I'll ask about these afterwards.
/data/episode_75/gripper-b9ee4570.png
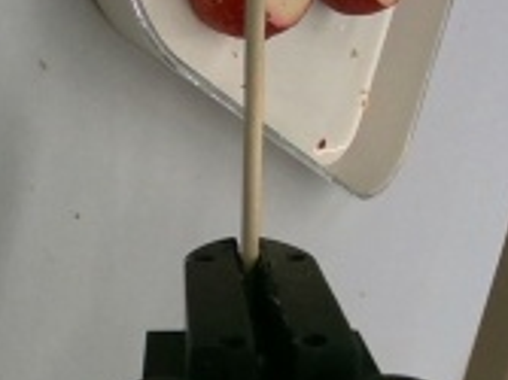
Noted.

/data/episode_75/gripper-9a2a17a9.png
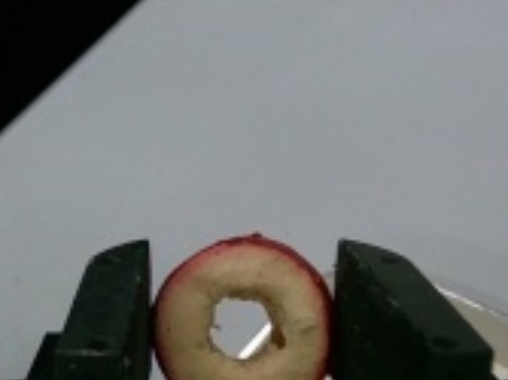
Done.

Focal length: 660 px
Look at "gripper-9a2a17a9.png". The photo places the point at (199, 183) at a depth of 13 inches.
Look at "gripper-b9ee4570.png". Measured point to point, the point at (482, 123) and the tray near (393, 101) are 6 inches apart.
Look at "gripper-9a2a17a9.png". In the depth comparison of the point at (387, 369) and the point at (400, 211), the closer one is the point at (387, 369).
